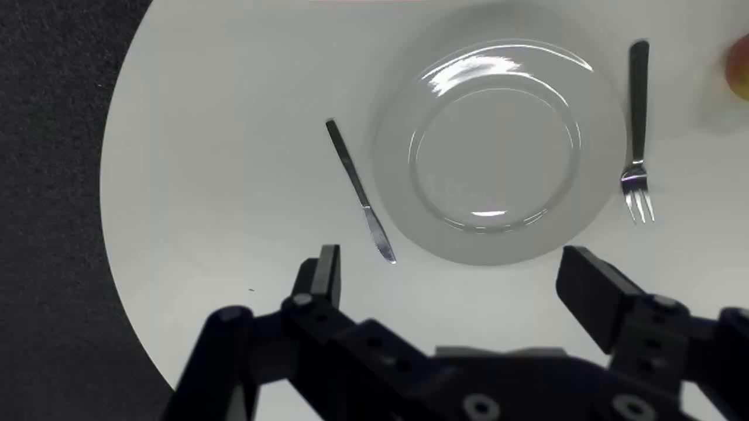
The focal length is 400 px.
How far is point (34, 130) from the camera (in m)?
1.31
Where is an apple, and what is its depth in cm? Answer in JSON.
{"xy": [740, 66], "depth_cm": 34.3}
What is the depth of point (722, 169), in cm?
41.8
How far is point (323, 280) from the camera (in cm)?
12.7
